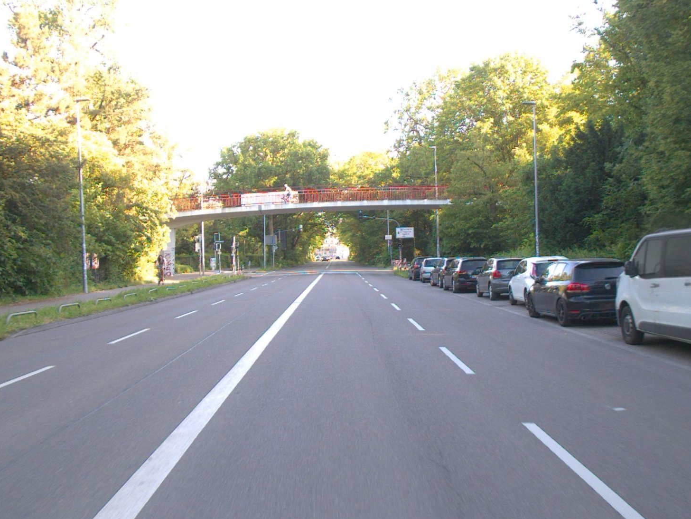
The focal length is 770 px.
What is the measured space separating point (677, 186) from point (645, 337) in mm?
8669

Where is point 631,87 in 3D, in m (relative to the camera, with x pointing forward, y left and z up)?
(39.98, -14.98, 8.57)

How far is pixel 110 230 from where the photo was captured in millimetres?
43881

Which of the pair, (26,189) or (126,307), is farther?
(26,189)

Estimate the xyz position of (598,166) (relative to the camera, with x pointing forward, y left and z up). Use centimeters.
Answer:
(3370, -1114, 392)

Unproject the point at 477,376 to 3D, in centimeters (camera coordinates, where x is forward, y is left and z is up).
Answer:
(991, -171, -143)

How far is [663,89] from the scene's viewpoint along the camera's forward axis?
70.2ft

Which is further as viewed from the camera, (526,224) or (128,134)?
(128,134)

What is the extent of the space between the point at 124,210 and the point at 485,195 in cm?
2805

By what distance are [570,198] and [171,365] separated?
2697 centimetres

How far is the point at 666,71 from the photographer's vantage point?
2033 centimetres

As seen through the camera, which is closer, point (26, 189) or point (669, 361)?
point (669, 361)

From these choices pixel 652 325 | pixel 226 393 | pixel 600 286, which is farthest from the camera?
pixel 600 286

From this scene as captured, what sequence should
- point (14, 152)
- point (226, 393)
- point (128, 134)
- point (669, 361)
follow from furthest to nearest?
1. point (128, 134)
2. point (14, 152)
3. point (669, 361)
4. point (226, 393)

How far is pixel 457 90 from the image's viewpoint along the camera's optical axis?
7629 cm

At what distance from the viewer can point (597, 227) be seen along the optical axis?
102ft

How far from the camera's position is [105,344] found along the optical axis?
14572mm

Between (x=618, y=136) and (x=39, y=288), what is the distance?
26325mm

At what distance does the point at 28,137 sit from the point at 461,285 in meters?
18.0

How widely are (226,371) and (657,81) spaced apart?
16.9 m

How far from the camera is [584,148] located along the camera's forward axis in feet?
122

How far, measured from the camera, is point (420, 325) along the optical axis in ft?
56.5

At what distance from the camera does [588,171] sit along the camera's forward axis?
33236 millimetres
